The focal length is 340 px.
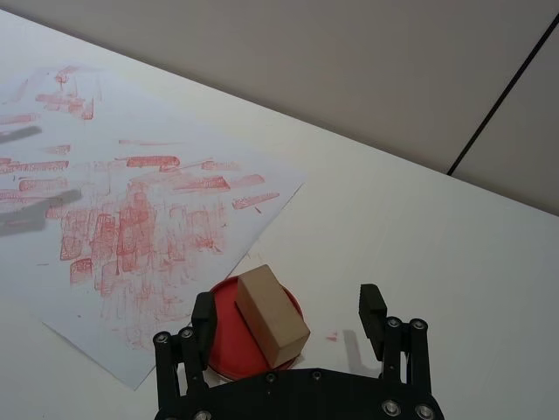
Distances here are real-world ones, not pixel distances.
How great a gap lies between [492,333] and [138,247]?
0.260 metres

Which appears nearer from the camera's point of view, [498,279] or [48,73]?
[498,279]

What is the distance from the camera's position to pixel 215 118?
35.1 cm

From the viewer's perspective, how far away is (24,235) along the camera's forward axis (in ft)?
0.753

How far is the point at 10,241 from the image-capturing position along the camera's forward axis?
0.225 metres

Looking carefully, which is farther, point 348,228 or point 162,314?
point 348,228

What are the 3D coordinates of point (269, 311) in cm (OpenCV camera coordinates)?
(-0.6, 5.1, 17.3)

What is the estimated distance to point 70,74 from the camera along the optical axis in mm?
357

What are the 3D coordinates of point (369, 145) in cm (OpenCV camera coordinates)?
(9.8, -7.2, 38.3)

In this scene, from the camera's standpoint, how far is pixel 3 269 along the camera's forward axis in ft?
0.696

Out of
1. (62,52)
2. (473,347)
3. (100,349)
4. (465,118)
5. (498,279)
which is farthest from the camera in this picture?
(62,52)

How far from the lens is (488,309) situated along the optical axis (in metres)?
0.259

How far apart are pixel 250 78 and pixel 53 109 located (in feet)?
0.641

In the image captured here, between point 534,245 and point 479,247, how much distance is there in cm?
6.1

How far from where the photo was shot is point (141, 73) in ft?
1.255

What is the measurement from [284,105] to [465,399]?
31.4 centimetres

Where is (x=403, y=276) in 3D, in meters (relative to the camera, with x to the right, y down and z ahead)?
(0.095, 0.052, 0.265)

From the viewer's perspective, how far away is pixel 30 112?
308mm

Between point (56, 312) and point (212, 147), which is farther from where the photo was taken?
point (212, 147)

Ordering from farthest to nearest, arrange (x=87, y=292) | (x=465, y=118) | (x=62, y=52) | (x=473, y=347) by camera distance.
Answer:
(x=62, y=52) > (x=465, y=118) > (x=473, y=347) > (x=87, y=292)

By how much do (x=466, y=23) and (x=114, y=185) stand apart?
0.319 m

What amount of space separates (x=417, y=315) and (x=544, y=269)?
0.475 feet

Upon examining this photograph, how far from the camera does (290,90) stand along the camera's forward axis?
373 millimetres
